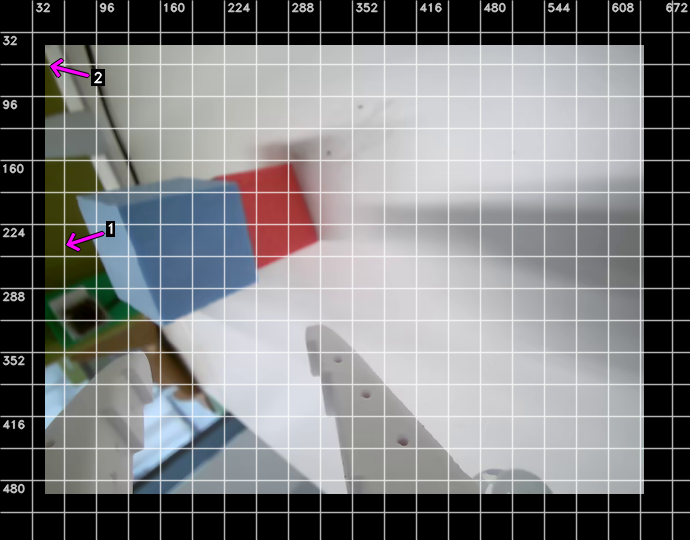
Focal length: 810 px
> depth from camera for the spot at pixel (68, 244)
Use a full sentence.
From the lens, the spot at pixel (68, 244) is about 532 mm away.
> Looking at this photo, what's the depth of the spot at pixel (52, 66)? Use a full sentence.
The spot at pixel (52, 66) sits 493 mm from the camera.
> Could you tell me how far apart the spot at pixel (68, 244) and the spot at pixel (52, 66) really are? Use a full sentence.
Measured point to point, the spot at pixel (68, 244) and the spot at pixel (52, 66) are 115 mm apart.
